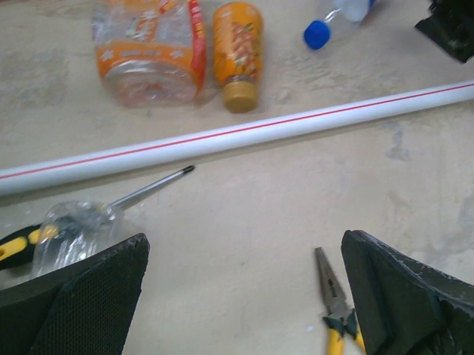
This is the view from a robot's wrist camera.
Does nudging the screwdriver at (10, 252) on its left side, as the camera sees it, move it farther or closer, relative to the yellow-handled pliers at (339, 319)?
=> Closer.
A box must be placed so both the yellow-handled pliers at (339, 319) and the screwdriver at (10, 252) are to its left in the image. Which one should it sit just beside, the yellow-handled pliers at (339, 319) or the screwdriver at (10, 252)?
=> The yellow-handled pliers.
For someone behind the camera facing the same way, is the orange bottle pack at (148, 32) on their right-hand side?
=> No.
